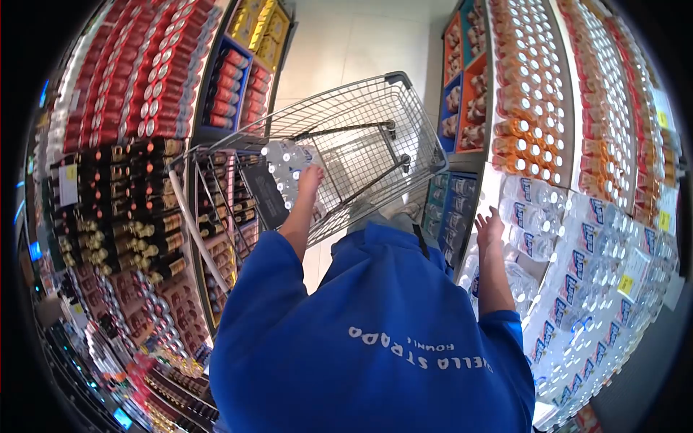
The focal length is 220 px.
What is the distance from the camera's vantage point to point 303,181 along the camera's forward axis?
1.890 ft

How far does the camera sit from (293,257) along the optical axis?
40.2 centimetres

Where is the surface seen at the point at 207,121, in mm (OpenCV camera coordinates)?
(-712, -507, 811)

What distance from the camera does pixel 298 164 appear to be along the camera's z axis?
838 millimetres

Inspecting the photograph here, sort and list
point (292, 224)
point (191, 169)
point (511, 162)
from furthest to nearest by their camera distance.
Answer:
point (191, 169)
point (511, 162)
point (292, 224)

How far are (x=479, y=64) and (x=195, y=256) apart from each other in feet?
5.24

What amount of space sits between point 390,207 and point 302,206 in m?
1.01

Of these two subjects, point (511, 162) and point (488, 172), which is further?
point (488, 172)

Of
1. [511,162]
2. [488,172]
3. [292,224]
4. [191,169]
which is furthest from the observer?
[191,169]

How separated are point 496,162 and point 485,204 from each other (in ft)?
0.49

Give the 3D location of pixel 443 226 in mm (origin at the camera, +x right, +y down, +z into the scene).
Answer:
(437, -1, 1036)

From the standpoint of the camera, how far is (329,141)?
37.24 inches

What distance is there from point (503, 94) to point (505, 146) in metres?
0.21

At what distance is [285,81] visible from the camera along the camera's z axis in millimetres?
1285

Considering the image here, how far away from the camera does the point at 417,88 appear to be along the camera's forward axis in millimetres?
1264

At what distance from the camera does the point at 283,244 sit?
1.274ft

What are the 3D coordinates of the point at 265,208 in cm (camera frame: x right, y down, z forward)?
(-33.8, -6.6, 79.5)

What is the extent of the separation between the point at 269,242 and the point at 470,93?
3.671ft

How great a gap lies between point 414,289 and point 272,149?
2.500 feet

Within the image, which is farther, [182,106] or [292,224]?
[182,106]

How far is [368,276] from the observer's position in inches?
14.60

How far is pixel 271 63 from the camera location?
112.4 centimetres

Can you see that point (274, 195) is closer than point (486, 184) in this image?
No
